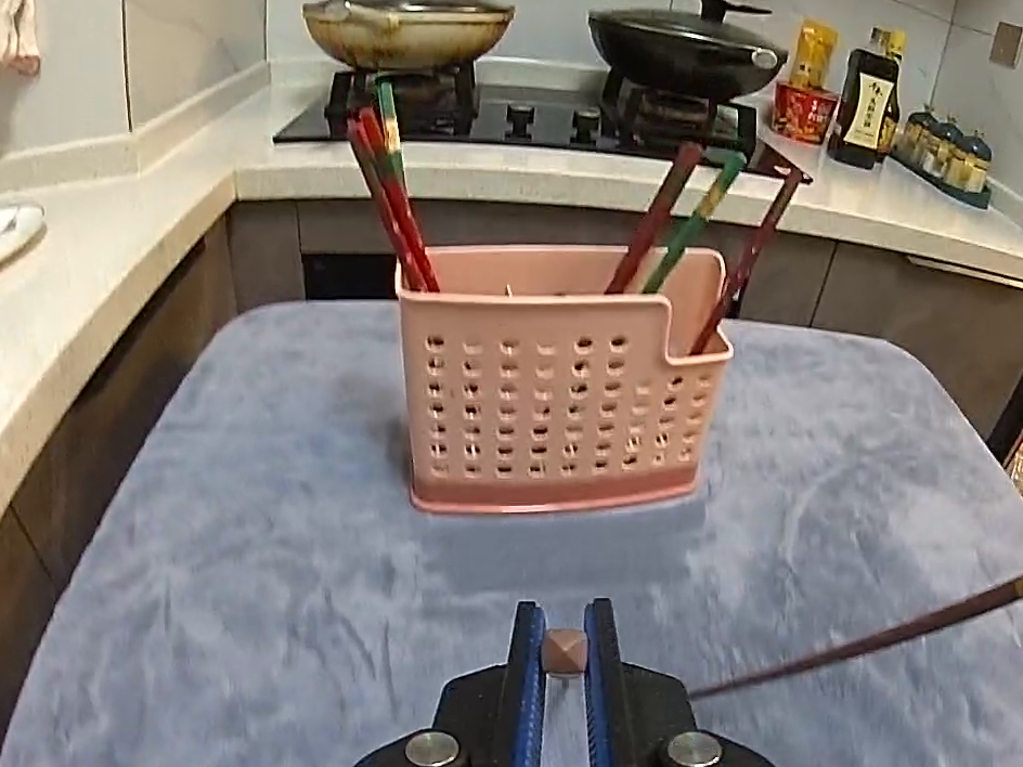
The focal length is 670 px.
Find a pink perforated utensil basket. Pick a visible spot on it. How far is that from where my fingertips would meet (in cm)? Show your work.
Where the fingertips would meet: pixel (562, 619), depth ≈ 13.1 cm
Pink perforated utensil basket: pixel (557, 394), depth ≈ 35.5 cm
Ahead = object depth - fingertip depth = 35.5 - 13.1 = 22.4 cm
Right of the fingertips ≈ -0.3 cm
Down from the fingertips ≈ -6.2 cm
Straight-line distance = √(ahead² + right² + down²) = √(22.4² + (-0.3)² + (-6.2)²) = 23.2 cm
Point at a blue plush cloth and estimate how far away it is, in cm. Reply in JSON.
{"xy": [216, 611], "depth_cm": 32.2}
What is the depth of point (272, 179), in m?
0.695
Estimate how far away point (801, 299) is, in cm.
90.1
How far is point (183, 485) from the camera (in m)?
0.390
